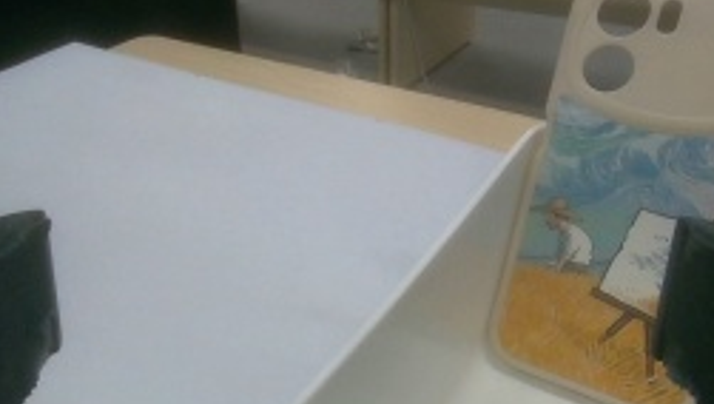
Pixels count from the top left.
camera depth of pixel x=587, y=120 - 0.250 m
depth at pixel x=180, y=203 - 0.396 m
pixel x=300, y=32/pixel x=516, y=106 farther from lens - pixel x=300, y=32
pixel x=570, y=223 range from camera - 0.256 m
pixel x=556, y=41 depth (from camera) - 2.334 m
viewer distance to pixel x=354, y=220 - 0.375 m
